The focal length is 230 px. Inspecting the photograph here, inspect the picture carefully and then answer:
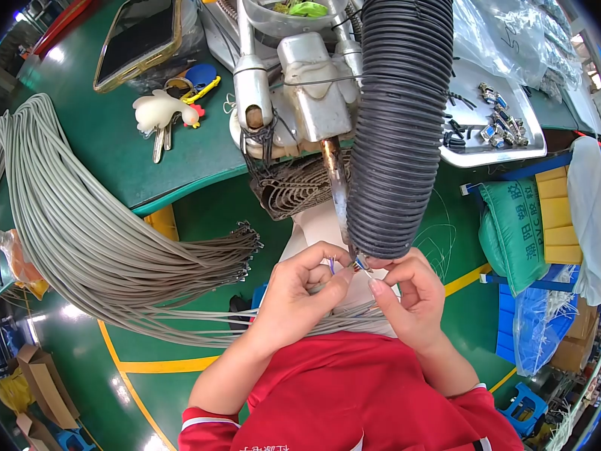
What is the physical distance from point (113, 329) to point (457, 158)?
143.8 cm

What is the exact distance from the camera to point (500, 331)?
882 millimetres

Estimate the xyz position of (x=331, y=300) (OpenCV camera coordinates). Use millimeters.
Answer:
(25, 60, 179)

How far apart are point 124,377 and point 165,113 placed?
1.393 meters

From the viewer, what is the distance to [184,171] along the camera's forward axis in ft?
0.552

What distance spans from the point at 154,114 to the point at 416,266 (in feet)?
0.835

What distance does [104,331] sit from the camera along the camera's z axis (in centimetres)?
80.9

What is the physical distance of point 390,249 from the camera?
0.135 metres

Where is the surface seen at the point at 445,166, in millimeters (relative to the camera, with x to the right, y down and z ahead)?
(726, -300, 966)

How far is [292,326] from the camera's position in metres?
0.180

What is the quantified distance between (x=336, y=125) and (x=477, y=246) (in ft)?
3.938

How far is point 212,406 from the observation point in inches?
8.17

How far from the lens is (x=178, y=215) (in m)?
0.982

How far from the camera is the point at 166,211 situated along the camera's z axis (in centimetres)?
81.6

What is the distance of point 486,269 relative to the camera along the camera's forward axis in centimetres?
88.7

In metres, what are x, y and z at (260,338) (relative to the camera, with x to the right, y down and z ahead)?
(-0.036, 0.101, 0.189)
